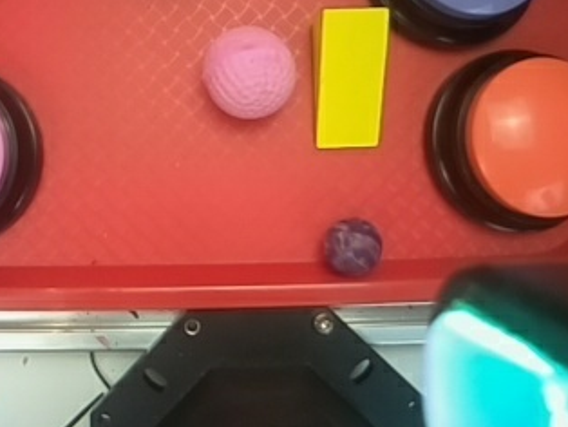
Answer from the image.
| pixel [100, 158] observed depth | 10.6 inches |
| distance camera to the red tray at [113, 248] | 10.8 inches |
| range to the yellow wedge at [353, 75] | 10.6 inches |
| estimated depth of the dimpled pink ball at [252, 75] | 9.7 inches |
| depth reading for pixel [169, 286] | 10.5 inches |
| pixel [143, 37] distance to camera | 10.7 inches |
| the purple marble at [353, 245] observed depth | 10.7 inches |
